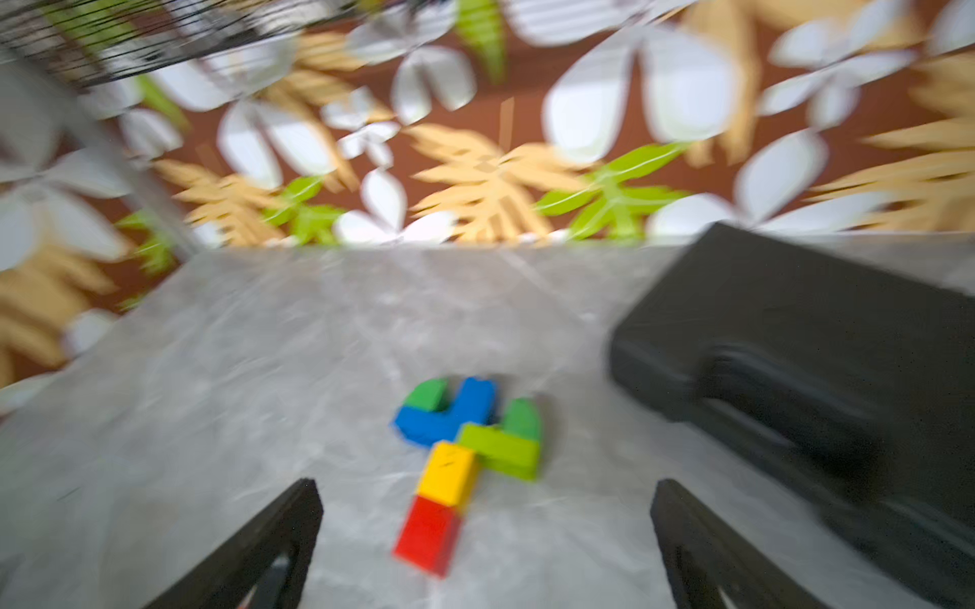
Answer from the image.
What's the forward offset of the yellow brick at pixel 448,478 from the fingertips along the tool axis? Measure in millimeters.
112 mm.
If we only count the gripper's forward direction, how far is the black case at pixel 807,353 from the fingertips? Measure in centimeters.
13.3 cm.
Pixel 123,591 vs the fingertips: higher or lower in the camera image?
Lower.
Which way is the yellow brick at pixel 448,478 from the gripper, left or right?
Left.
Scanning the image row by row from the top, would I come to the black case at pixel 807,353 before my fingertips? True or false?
True.
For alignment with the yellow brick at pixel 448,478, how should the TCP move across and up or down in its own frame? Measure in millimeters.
29 mm left, then 136 mm down.
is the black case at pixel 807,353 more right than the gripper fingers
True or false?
True.
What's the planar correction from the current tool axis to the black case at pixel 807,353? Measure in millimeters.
217 mm right, then 44 mm down.
